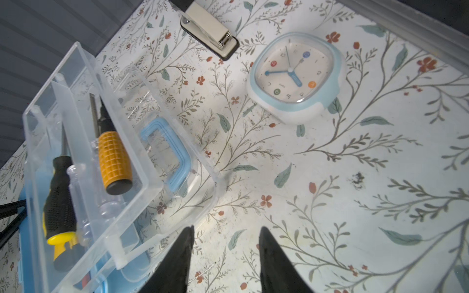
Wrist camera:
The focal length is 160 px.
[request] If someone crossed the screwdriver at (59,220) over to the gripper's opposite side, would it move left or right as seen by the camera?
1. right 2. left
[reply] 1.
[request] Trading the positions of the screwdriver at (59,220) and the stapler at (199,23), which of them, the stapler at (199,23) or the screwdriver at (59,220), moves to the left?
1. the stapler 2. the screwdriver
[reply] 1.
